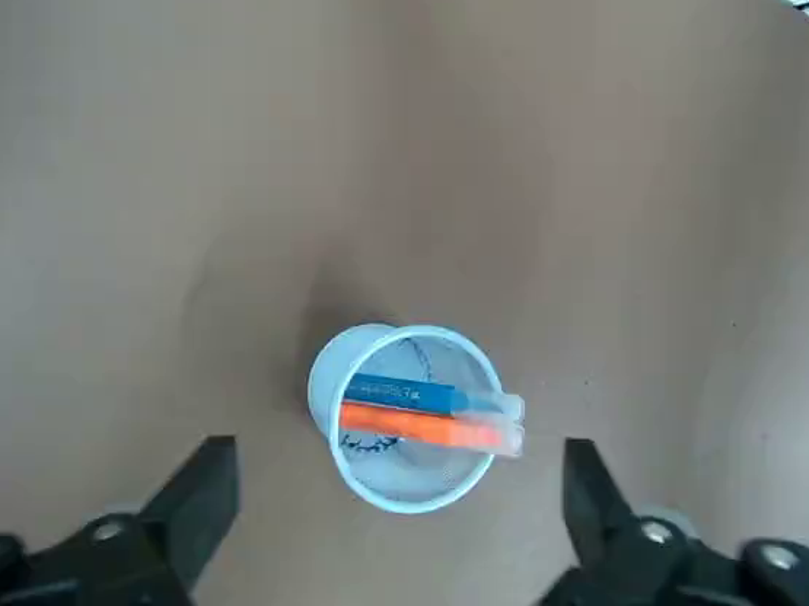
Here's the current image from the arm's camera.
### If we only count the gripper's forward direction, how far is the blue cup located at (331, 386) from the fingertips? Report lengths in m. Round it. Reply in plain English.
Along the gripper's pointing direction, the blue cup located at (331, 386) lies ahead of the fingertips by 0.12 m.

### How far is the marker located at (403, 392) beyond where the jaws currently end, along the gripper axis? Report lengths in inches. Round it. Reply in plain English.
The along-axis distance from the fingertips to the marker located at (403, 392) works out to 5 in.

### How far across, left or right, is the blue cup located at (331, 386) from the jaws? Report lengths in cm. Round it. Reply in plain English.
Seen from the wrist camera, the blue cup located at (331, 386) is offset from the fingertips by 4 cm left.

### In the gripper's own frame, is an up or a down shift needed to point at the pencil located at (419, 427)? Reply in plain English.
To aim directly at the pencil located at (419, 427), the end effector must shift, in its own frame, down.

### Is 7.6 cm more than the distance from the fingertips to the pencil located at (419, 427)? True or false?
False.

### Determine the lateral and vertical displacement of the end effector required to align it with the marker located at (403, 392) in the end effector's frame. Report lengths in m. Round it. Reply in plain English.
To center the marker located at (403, 392) on the tool axis, the gripper moves 0.01 m left and 0.03 m down.

